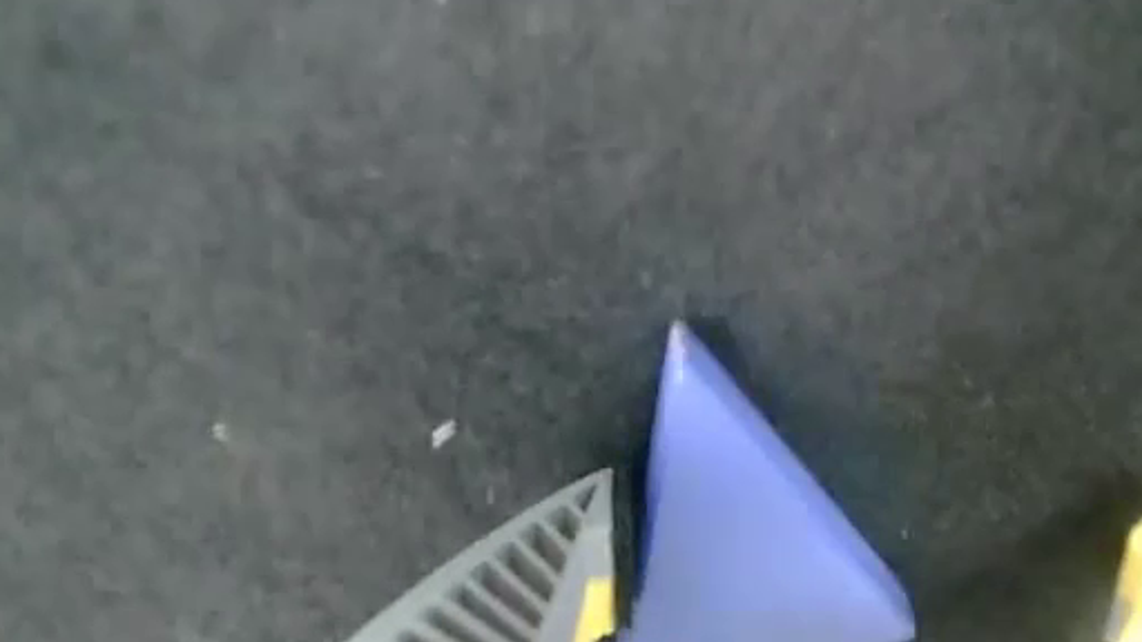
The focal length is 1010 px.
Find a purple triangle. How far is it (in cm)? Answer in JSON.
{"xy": [768, 600], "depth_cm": 11.3}
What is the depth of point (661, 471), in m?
0.106
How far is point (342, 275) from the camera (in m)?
0.101
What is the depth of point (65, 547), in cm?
11.9
